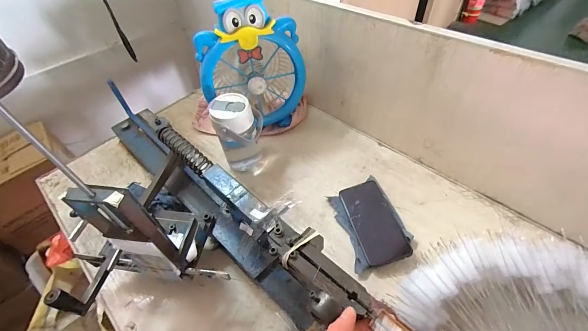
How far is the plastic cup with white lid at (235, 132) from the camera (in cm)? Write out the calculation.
Edges: (224, 93), (255, 166)
Physical size across the line of sight ≈ 16.7 cm
Apparent size = √((255 - 224)² + (166 - 93)²) = 79 px
Focal length ≈ 290 px
Distance from the camera = focal length · physical size / apparent size = 290 · 16.7 / 79 = 61.3 cm
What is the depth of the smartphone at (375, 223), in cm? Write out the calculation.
Edges: (358, 184), (392, 262)
Physical size across the line of sight ≈ 15.7 cm
Apparent size = √((392 - 358)² + (262 - 184)²) = 85 px
Distance from the camera = focal length · physical size / apparent size = 290 · 15.7 / 85 = 53.6 cm
